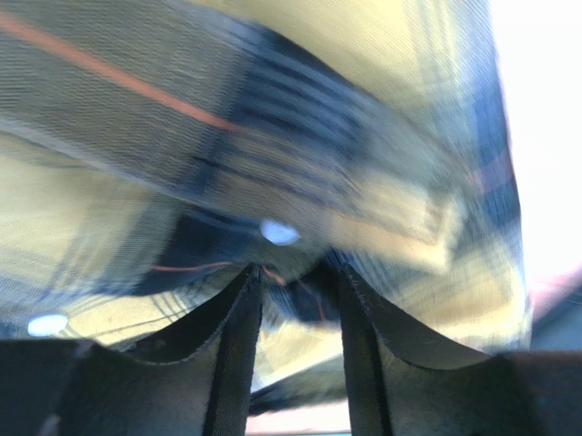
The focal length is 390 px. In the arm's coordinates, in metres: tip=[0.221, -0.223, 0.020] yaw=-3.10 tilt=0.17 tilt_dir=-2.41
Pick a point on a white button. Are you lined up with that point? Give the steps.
White button: at (279, 234)
Spot straight below the gripper: (300, 268)
Error right in the image ≈ -0.007 m
Error up in the image ≈ 0.019 m
Image right, in the arm's axes = (cos(yaw), sin(yaw)) = (cos(-3.10), sin(-3.10)) = (-0.999, -0.042)
Image up, in the arm's axes = (-sin(yaw), cos(yaw)) = (0.042, -0.999)
Move = error right × image right + error up × image up = -0.007 × (-0.999, -0.042) + 0.019 × (0.042, -0.999) = (0.008, -0.019) m
Goal = tip + move = (0.221, -0.223) + (0.008, -0.019) = (0.229, -0.242) m
Distance to move = √(0.008² + (-0.019)²) = 0.021 m
Lined up (within 0.02 m)? 0.021 ≥ 0.02, so no
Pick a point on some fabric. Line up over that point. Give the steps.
Fabric: at (134, 125)
Spot straight below the gripper: (300, 268)
Error right in the image ≈ -0.047 m
Error up in the image ≈ 0.061 m
Image right, in the arm's axes = (cos(yaw), sin(yaw)) = (cos(-3.10), sin(-3.10)) = (-0.999, -0.042)
Image up, in the arm's axes = (-sin(yaw), cos(yaw)) = (0.042, -0.999)
Move = error right × image right + error up × image up = -0.047 × (-0.999, -0.042) + 0.061 × (0.042, -0.999) = (0.050, -0.059) m
Goal = tip + move = (0.221, -0.223) + (0.050, -0.059) = (0.271, -0.282) m
Distance to move = √(0.050² + (-0.059)²) = 0.077 m
Already lined up (within 0.02 m)? 0.077 ≥ 0.02, so no
